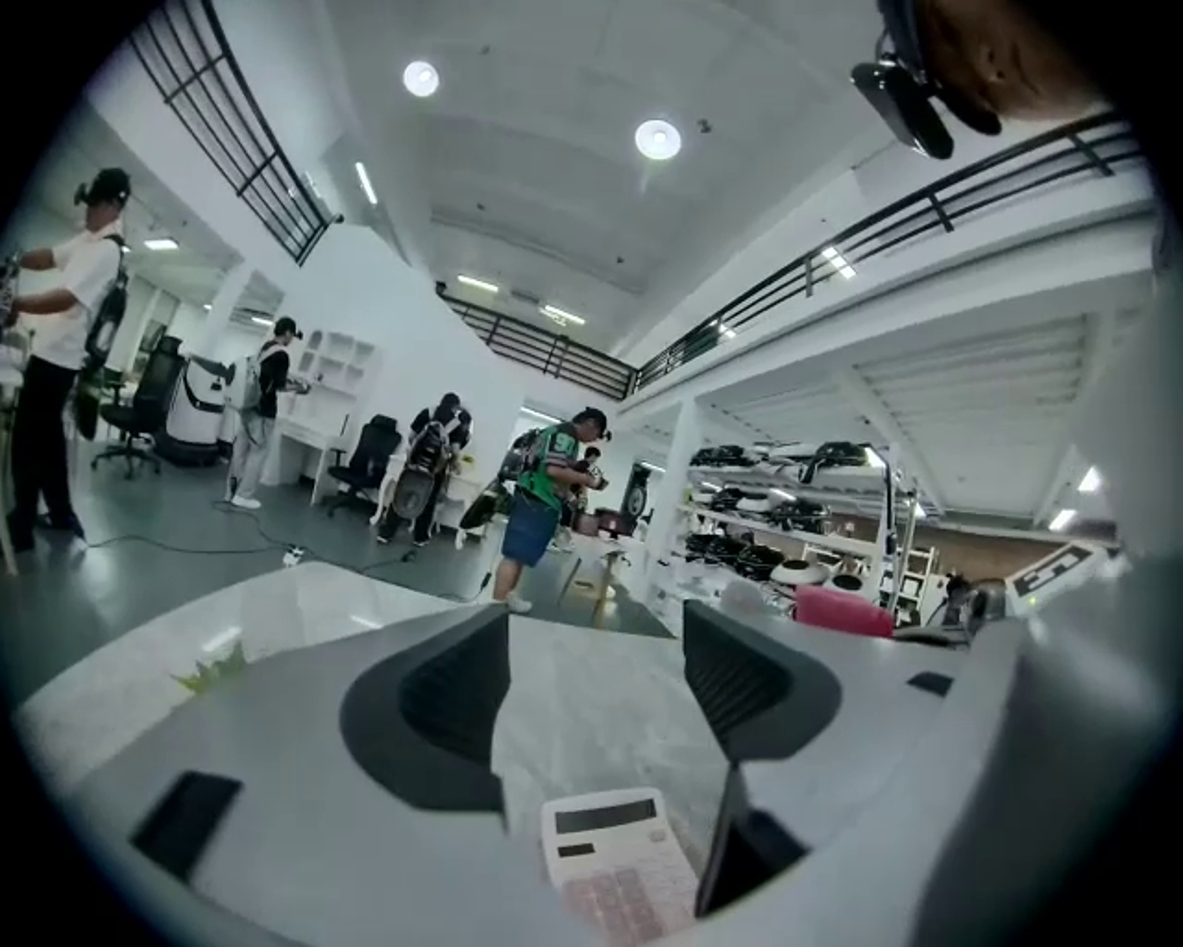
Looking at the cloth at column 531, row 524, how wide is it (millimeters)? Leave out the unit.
290
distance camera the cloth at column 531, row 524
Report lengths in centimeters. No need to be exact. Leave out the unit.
174
